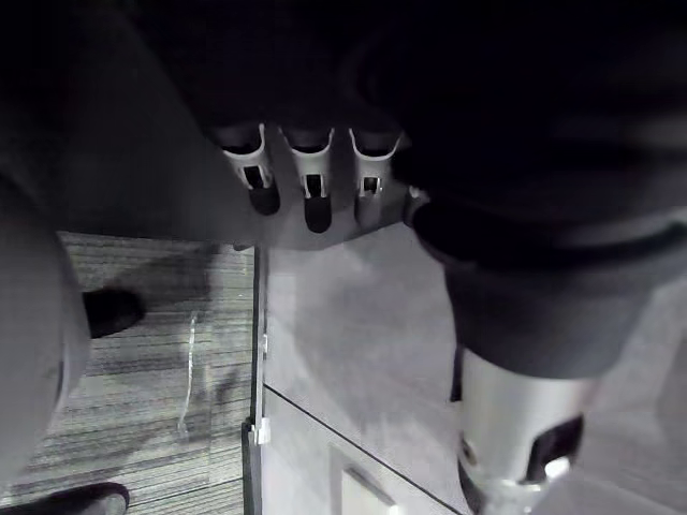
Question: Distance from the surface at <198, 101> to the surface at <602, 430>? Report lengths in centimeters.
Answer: Best guess: 22 centimeters.

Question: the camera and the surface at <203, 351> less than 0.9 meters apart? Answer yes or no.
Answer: yes

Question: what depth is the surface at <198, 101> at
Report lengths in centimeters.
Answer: 8 centimeters from the camera.

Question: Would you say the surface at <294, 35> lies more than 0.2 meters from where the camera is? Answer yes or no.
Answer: no

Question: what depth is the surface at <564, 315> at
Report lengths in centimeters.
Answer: 6 centimeters, roughly.

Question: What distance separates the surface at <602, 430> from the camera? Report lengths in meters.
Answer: Somewhere near 0.16 meters.

